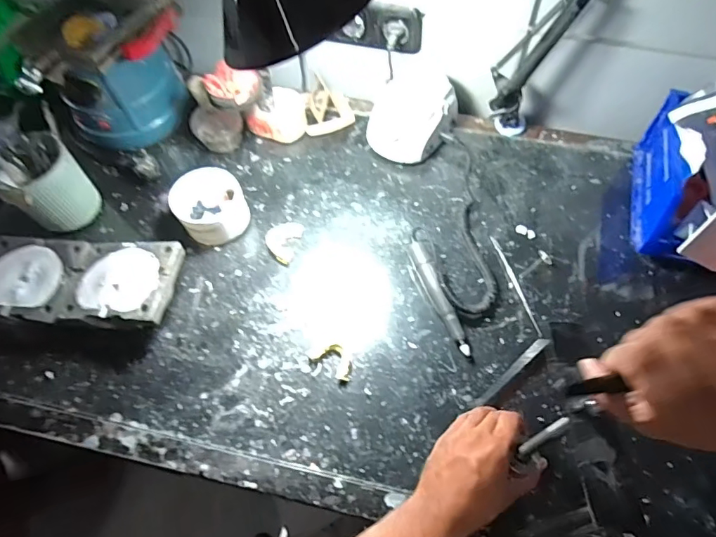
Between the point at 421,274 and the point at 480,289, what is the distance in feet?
0.275

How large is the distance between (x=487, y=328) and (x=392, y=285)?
0.140 metres

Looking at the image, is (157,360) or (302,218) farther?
(302,218)

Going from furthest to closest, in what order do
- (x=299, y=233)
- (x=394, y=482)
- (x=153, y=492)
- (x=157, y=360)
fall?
(x=153, y=492) → (x=299, y=233) → (x=157, y=360) → (x=394, y=482)

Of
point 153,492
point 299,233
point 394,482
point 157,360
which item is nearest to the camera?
point 394,482

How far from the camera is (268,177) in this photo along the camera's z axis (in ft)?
2.443

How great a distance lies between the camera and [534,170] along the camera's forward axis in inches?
28.55

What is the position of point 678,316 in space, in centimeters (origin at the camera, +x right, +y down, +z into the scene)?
(20.3, 3.0, 28.5)

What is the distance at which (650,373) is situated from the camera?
281 mm

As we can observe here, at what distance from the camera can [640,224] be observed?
2.141 feet

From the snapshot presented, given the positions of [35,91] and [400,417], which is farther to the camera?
[35,91]

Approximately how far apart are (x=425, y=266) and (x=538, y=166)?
0.272 metres

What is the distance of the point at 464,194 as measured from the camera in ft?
2.317

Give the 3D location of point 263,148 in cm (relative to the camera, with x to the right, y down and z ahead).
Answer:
(-15.1, -19.4, 77.5)

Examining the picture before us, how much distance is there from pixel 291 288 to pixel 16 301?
338 mm

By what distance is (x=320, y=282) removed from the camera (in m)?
0.658

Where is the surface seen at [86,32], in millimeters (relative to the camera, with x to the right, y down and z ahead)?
(-375, -327, 680)

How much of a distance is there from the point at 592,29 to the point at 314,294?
54.4 centimetres

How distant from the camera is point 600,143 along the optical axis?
748 millimetres

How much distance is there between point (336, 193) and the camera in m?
0.724

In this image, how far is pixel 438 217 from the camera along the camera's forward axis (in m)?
0.693

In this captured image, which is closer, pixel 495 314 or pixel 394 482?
pixel 394 482

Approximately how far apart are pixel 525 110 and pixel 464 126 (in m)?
0.107
